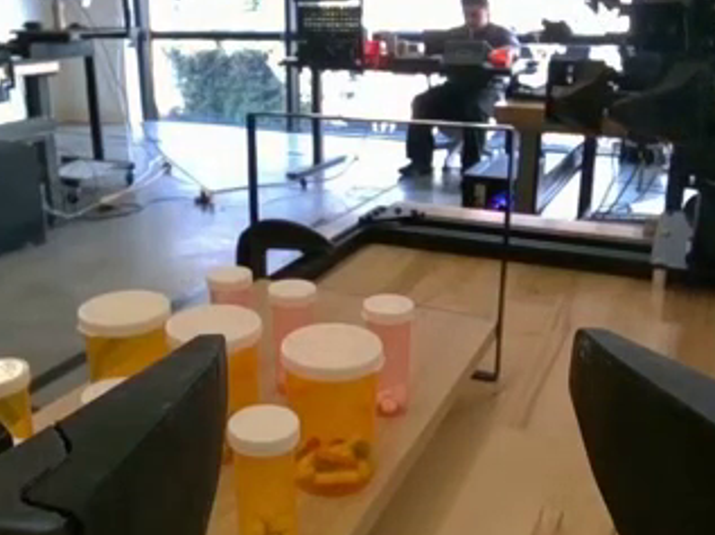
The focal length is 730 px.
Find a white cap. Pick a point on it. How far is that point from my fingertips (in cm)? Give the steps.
Where the fingertips would meet: at (399, 365), depth ~ 11.0 cm
White cap: at (332, 353), depth ~ 32.5 cm
Forward = object depth - fingertip depth = 32.5 - 11.0 = 21.5 cm
Right of the fingertips ~ -1.0 cm
Down from the fingertips ~ 3.2 cm
Straight-line distance = sqrt(forward**2 + right**2 + down**2) = sqrt(21.5**2 + (-1.0)**2 + 3.2**2) = 21.8 cm
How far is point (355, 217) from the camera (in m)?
0.86
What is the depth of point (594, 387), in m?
0.10
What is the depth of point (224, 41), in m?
4.35
